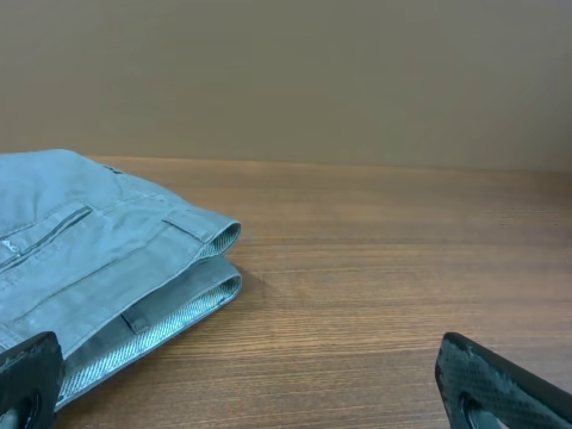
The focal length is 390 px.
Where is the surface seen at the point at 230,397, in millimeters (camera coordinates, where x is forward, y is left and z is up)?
(274, 40, -131)

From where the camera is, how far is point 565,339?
378 mm

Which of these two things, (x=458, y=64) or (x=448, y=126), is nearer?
(x=458, y=64)

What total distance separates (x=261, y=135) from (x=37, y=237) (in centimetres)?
39.2

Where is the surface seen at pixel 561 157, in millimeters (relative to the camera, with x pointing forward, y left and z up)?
(745, -502, 104)

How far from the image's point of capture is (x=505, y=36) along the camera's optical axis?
1.951 feet

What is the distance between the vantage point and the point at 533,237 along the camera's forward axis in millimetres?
540

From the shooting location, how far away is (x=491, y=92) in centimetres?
64.3

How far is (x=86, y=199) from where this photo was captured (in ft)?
1.053

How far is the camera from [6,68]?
0.487m

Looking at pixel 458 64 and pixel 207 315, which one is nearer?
pixel 207 315

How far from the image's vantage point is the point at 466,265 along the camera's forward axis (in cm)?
46.1

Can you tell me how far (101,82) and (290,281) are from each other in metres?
0.387

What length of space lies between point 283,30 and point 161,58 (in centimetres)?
17.2

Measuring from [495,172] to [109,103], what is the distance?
66.5cm

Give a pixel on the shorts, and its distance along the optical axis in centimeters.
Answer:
(28, 262), 26.4 centimeters

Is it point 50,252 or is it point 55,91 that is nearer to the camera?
point 50,252

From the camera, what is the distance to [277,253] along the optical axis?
43.0cm
